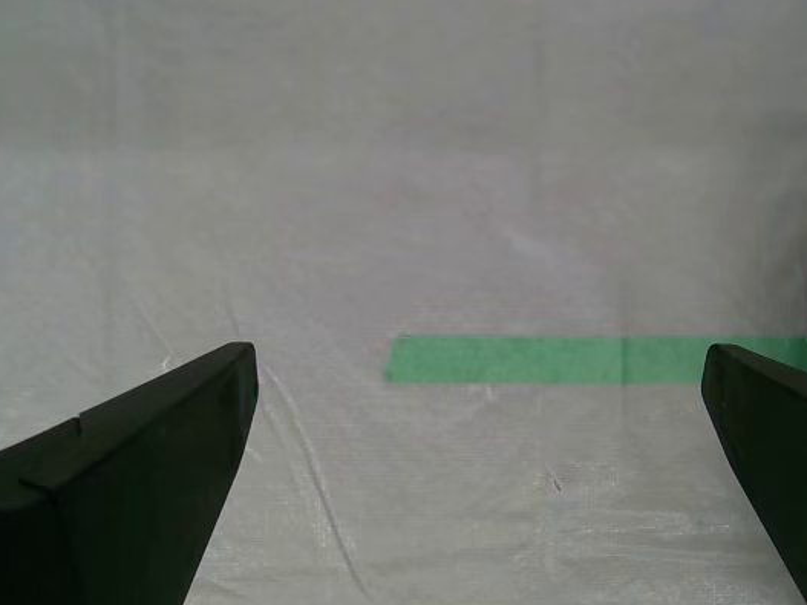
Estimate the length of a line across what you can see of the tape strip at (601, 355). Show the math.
Real span ≈ 1.8 cm
Edges: (601, 339), (601, 383)
Apparent span = 383 - 339 = 44 px
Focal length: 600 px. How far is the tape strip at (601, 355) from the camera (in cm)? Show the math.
Distance from the camera = focal length · real span / apparent span = 600 · 1.8 / 44 = 24.5 cm
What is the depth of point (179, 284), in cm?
24.1
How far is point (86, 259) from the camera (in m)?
0.24
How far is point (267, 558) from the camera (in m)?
0.24
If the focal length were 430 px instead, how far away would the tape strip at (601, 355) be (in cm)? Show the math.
Distance from the camera = focal length · real span / apparent span = 430 · 1.8 / 44 = 17.6 cm
